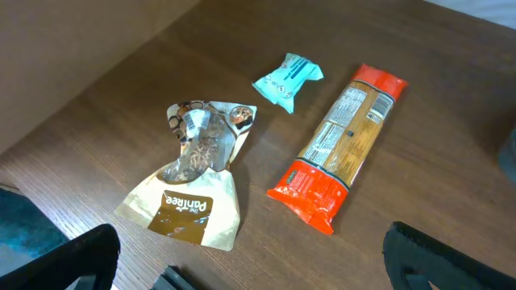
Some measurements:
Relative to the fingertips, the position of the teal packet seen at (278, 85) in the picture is higher.
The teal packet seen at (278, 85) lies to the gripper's right.
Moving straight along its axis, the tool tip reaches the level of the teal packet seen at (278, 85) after 353 mm.
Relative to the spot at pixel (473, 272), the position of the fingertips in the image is higher.
